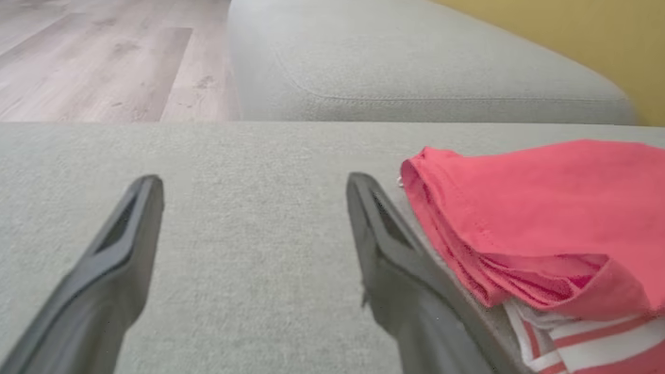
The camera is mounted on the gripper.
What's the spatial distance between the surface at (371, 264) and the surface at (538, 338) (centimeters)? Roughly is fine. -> Approximately 16 cm
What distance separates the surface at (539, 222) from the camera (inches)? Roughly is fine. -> Approximately 10 in
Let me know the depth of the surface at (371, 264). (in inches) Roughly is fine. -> Approximately 3 in
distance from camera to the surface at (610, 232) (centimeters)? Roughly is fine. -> Approximately 24 cm
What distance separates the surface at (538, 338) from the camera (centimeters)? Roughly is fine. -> Approximately 22 cm
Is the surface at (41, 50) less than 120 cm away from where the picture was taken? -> No
